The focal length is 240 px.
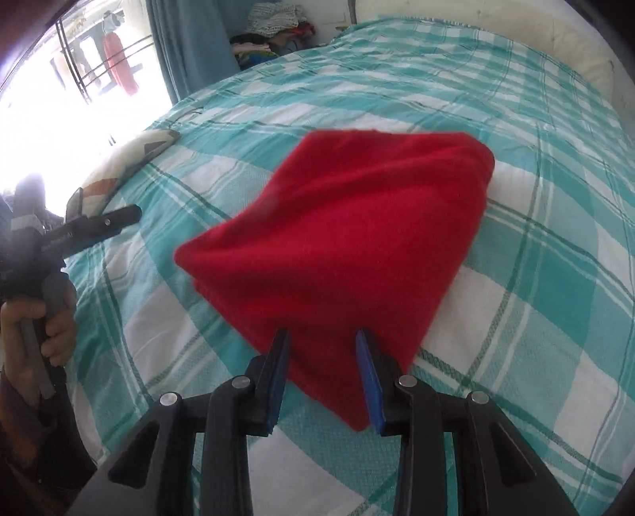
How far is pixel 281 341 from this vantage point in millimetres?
103

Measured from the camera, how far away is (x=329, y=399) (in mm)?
118

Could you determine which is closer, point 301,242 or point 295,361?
point 295,361

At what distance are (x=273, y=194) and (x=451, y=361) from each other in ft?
0.55

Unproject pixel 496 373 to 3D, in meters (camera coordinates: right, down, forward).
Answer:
(0.107, 0.061, 0.111)

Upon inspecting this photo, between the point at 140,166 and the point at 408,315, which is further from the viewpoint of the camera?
the point at 140,166

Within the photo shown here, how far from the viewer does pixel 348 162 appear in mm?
188

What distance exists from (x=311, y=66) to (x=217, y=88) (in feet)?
1.26

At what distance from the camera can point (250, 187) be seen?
0.25 metres

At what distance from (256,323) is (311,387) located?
49mm

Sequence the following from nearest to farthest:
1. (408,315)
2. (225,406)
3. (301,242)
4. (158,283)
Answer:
(225,406) → (408,315) → (301,242) → (158,283)

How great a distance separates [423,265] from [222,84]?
1040 mm

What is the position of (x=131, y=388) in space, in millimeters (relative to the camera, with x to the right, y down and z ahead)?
(-161, 99, 144)

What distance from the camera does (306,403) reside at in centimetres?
12.7

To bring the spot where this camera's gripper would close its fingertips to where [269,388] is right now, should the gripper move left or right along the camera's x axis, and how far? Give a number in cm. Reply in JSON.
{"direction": "left", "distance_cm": 1.9}

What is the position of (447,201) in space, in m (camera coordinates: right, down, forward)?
(0.087, -0.049, 0.146)

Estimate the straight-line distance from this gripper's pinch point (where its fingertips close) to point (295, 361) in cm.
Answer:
1.9

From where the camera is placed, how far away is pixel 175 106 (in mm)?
675

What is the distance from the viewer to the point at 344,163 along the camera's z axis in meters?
0.19

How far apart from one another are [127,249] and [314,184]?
27.4 centimetres

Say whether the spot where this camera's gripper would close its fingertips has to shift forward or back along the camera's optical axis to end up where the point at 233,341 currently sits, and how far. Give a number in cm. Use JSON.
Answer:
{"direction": "forward", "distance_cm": 3.0}

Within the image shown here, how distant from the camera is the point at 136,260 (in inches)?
9.04

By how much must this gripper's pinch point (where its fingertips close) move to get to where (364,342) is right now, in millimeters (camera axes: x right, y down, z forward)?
(18, -7, -28)

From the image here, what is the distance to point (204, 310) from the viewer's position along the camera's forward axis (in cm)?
17.7

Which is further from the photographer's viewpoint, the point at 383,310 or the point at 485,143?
the point at 485,143

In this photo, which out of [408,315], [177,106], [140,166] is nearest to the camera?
[408,315]

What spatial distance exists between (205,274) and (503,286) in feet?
0.67
